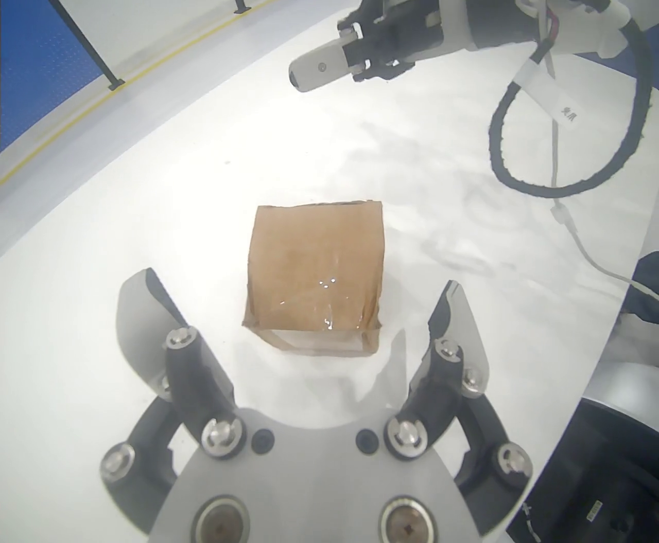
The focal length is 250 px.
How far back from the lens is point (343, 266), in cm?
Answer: 13.1 centimeters
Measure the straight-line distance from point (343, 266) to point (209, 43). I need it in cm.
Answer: 311.5 centimeters
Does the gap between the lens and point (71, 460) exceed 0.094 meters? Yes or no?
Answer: yes
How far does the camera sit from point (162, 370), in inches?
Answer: 3.1 inches
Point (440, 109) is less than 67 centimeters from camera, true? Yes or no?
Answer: yes
